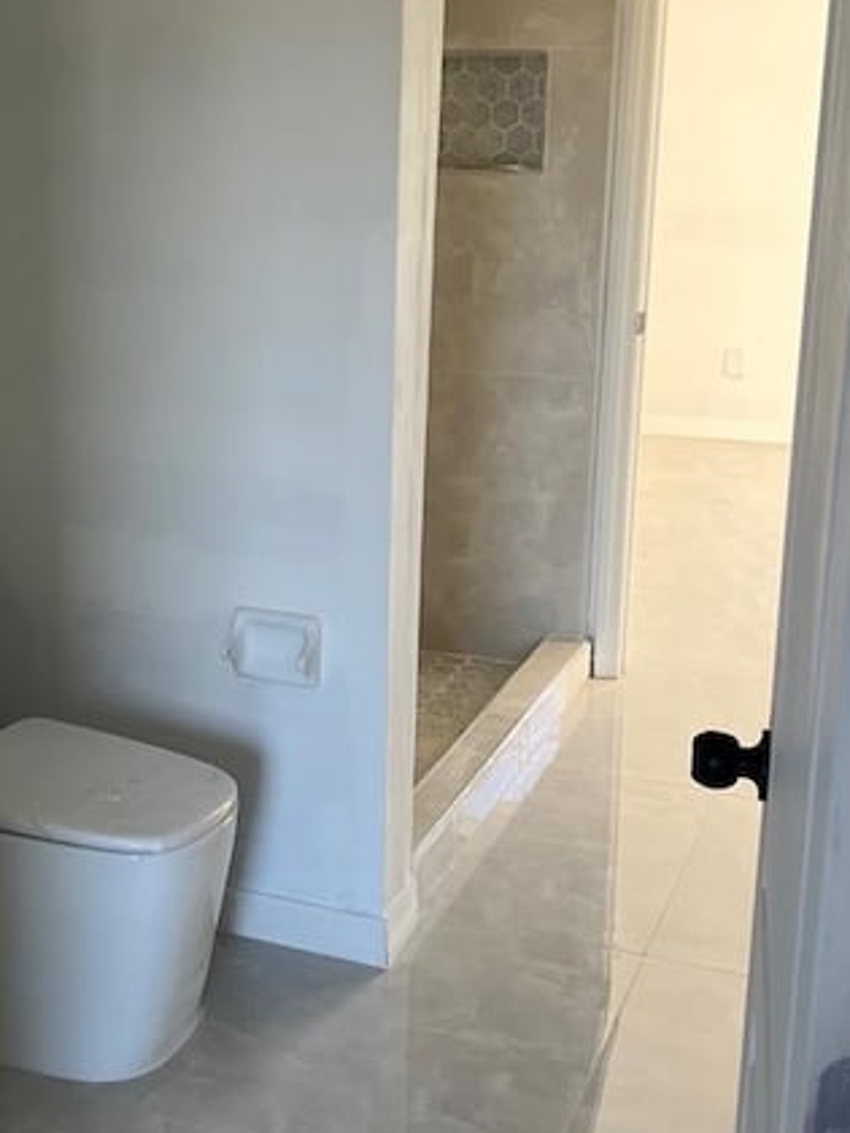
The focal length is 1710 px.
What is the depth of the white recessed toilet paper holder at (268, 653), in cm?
293.4
